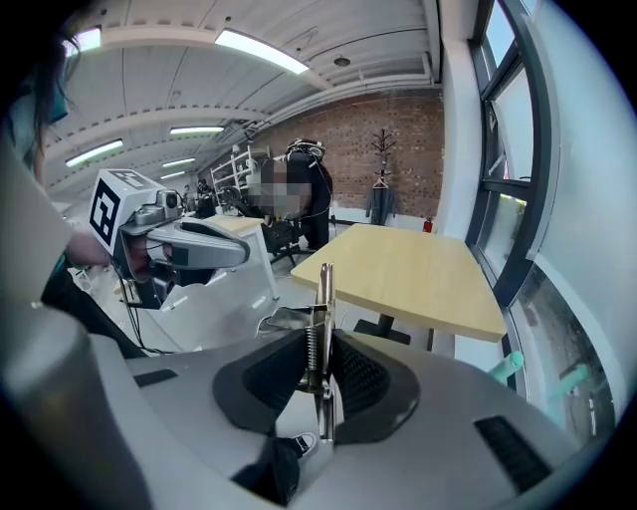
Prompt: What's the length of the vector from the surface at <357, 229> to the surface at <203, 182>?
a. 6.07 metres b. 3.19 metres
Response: a. 6.07 metres

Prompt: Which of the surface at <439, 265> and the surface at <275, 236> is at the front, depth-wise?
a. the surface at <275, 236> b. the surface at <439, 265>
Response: b. the surface at <439, 265>

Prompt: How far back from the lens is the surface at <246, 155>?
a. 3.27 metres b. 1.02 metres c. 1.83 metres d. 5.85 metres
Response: a. 3.27 metres

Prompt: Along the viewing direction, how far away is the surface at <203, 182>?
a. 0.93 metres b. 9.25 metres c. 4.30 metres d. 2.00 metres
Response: c. 4.30 metres

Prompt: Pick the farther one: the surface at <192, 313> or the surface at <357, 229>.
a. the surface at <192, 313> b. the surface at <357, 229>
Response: a. the surface at <192, 313>

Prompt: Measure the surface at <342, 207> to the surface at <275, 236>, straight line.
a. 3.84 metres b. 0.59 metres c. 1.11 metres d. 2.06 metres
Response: d. 2.06 metres

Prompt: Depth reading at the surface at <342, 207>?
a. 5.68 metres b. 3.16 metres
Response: b. 3.16 metres

